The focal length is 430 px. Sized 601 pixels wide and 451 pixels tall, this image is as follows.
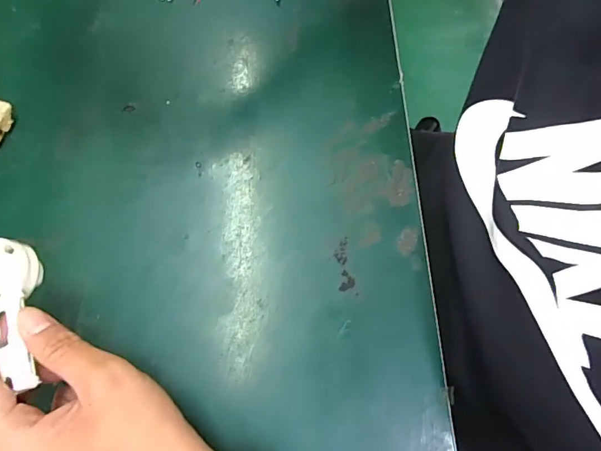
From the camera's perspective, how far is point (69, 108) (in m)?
0.37

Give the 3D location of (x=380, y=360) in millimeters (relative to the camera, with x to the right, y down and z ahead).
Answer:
(58, 99, 313)

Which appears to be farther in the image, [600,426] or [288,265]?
[288,265]

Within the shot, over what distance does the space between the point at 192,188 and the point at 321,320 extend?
149 mm

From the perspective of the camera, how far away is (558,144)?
22.4cm

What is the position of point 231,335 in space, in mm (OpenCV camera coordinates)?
(-51, 81, 311)

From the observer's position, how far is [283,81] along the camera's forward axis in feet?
1.29

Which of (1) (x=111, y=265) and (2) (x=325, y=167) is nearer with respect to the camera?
(1) (x=111, y=265)

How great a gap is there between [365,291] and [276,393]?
3.92 inches

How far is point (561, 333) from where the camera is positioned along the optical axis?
0.23 m

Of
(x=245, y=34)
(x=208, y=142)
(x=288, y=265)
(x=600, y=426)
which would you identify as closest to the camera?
(x=600, y=426)

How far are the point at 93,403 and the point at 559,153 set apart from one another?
273mm

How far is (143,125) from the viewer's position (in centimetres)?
36.9

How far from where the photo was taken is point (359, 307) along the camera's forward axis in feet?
1.06

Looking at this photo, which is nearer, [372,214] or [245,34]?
[372,214]

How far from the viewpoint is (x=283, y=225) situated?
0.34 m

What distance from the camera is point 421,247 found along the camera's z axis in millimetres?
340

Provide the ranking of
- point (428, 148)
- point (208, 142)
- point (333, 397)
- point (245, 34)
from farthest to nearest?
point (428, 148) > point (245, 34) > point (208, 142) > point (333, 397)

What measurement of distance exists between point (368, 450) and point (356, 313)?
92 mm

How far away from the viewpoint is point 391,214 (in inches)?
13.69

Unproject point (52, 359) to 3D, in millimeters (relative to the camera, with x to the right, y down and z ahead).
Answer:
(-135, 73, 227)

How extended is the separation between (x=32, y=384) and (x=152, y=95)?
0.25m

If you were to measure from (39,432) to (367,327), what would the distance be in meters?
0.21
